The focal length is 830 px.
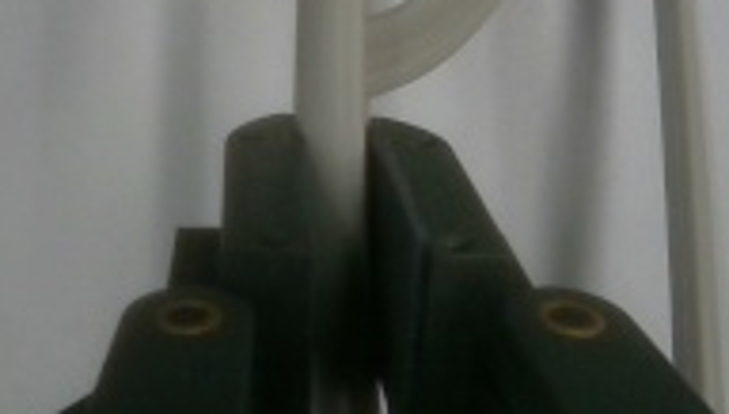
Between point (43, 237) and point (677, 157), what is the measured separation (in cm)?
14.3

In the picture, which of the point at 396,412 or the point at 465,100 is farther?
the point at 465,100

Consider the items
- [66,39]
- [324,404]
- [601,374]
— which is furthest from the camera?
[66,39]

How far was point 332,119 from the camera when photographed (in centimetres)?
9.0

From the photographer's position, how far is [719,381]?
0.616ft

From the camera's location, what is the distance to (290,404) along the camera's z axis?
77 mm

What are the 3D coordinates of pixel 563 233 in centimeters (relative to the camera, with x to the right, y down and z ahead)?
(4.3, 0.5, 19.2)

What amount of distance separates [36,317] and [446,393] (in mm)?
126

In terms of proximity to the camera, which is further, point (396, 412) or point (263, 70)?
point (263, 70)

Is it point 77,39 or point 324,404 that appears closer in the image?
point 324,404

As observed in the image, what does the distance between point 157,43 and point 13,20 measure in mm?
36

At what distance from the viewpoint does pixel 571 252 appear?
19.1 centimetres

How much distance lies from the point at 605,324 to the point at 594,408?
11 millimetres

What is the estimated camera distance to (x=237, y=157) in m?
0.088

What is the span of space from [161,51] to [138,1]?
0.014 metres

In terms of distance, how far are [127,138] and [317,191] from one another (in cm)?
10.7

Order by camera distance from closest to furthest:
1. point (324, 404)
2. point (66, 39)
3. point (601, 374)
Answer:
point (601, 374), point (324, 404), point (66, 39)

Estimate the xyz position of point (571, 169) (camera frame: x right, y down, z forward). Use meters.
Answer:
(0.046, -0.009, 0.194)

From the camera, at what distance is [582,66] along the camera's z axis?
199 millimetres

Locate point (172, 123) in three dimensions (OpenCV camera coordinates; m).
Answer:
(-0.044, -0.019, 0.186)

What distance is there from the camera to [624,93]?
0.199 metres

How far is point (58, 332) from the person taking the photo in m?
0.176

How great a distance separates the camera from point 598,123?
197mm
